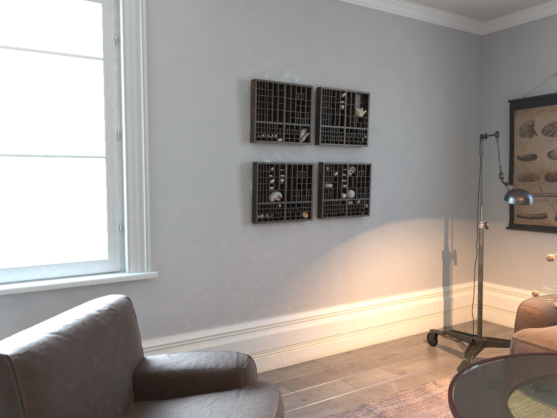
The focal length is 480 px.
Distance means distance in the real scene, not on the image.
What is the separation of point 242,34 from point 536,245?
118 inches

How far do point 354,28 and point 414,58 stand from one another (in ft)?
2.19

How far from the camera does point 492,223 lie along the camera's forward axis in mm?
4454

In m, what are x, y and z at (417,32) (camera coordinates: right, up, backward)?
(1.16, 1.45, -4.03)

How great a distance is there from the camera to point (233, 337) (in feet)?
10.5

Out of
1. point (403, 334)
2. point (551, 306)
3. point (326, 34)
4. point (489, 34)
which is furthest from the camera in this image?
point (489, 34)

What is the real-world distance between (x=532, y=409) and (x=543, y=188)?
108 inches

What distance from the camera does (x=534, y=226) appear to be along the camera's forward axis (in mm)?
4077

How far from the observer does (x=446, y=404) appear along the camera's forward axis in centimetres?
277

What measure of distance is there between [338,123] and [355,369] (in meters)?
1.76

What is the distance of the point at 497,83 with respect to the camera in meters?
4.36

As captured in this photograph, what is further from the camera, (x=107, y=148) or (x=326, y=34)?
(x=326, y=34)

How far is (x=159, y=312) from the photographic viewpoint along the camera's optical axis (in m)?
2.96

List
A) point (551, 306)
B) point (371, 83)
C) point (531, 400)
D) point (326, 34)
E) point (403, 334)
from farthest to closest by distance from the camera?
point (403, 334) > point (371, 83) > point (326, 34) > point (551, 306) > point (531, 400)

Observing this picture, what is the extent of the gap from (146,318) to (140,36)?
1.67 m

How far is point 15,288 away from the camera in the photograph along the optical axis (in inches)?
97.9

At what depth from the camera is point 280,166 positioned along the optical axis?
3.35 meters

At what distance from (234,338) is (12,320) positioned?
133cm

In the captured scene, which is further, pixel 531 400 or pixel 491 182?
pixel 491 182

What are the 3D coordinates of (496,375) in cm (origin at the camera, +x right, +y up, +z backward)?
(92, -72, -204)

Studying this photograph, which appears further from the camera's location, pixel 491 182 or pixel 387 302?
pixel 491 182

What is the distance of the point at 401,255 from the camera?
4042 millimetres

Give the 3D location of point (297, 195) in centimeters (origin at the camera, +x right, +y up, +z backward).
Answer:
(14, 7, -339)
